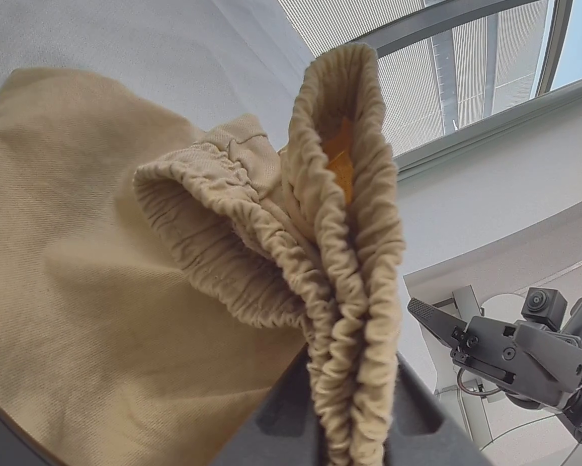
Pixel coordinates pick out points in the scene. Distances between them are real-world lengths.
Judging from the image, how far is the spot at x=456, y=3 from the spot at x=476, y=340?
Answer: It comes to 156.2 centimeters.
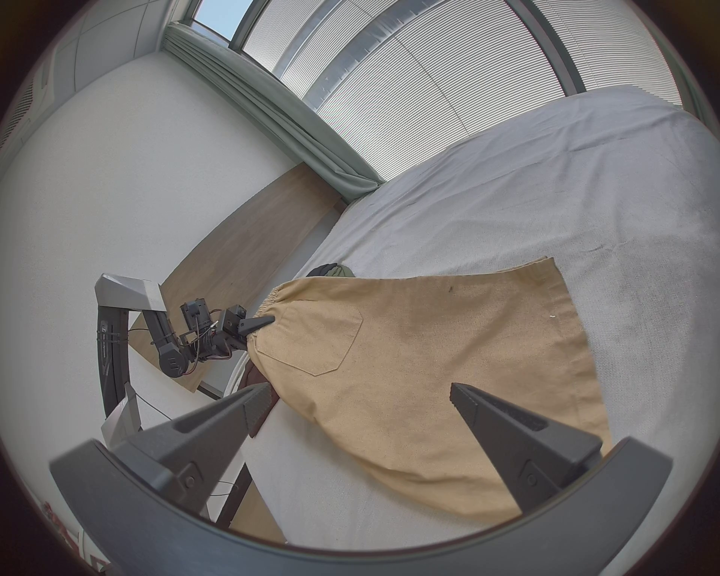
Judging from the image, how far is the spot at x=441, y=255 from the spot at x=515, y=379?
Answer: It comes to 24.5 centimeters.
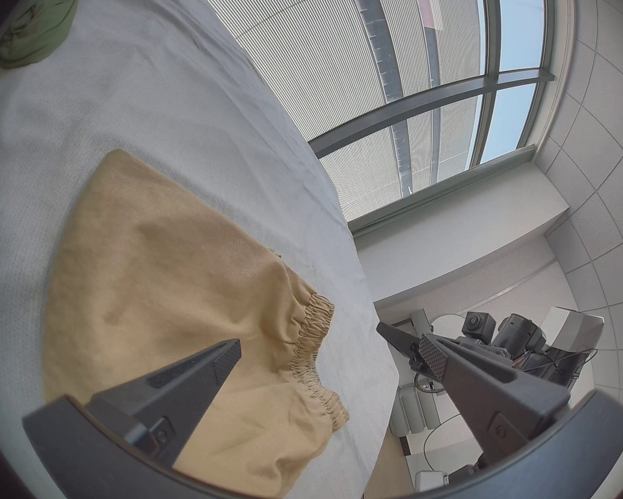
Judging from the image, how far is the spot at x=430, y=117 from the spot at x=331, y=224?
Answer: It comes to 130.2 centimeters.
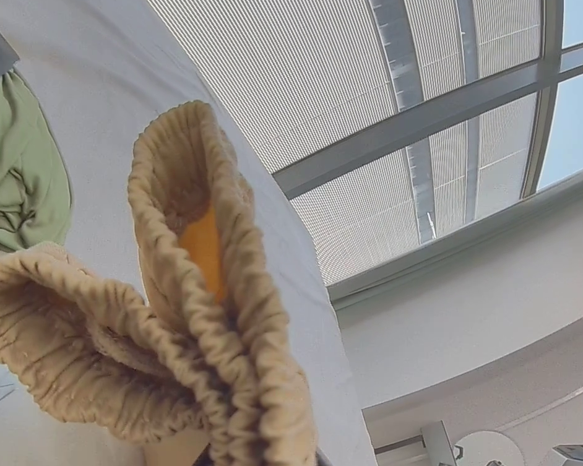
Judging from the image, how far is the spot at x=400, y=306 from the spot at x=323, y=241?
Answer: It comes to 75.4 centimeters.
